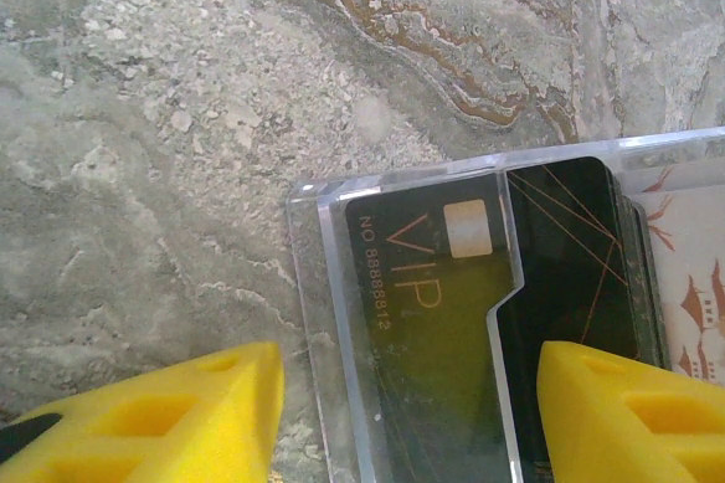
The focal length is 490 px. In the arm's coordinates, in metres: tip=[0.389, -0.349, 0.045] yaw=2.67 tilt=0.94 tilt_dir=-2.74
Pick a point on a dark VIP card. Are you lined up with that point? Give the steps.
Dark VIP card: at (431, 258)
Going straight down, the gripper lands at: (370, 362)
Error right in the image ≈ 0.004 m
Error up in the image ≈ 0.021 m
Image right, in the arm's axes = (cos(yaw), sin(yaw)) = (cos(2.67), sin(2.67)) = (-0.891, 0.454)
Image up, in the arm's axes = (-sin(yaw), cos(yaw)) = (-0.454, -0.891)
Move = error right · image right + error up · image up = 0.004 · (-0.891, 0.454) + 0.021 · (-0.454, -0.891) = (-0.013, -0.017) m
Target = tip + move = (0.389, -0.349) + (-0.013, -0.017) = (0.376, -0.366) m
Distance to move = √((-0.013)² + (-0.017)²) = 0.021 m
Lined up (within 0.02 m)? 0.021 ≥ 0.02, so no
